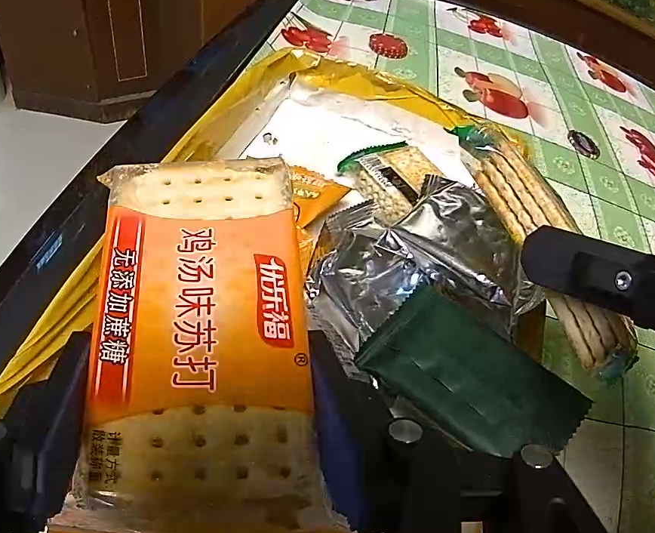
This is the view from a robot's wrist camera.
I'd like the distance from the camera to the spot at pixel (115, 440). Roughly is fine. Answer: 9 cm
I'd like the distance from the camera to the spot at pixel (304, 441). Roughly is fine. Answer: 10 cm
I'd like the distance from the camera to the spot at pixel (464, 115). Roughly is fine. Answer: 30 cm
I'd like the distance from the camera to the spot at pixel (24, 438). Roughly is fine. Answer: 7 cm
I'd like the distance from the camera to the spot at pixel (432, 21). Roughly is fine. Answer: 52 cm
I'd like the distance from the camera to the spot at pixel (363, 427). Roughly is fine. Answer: 9 cm
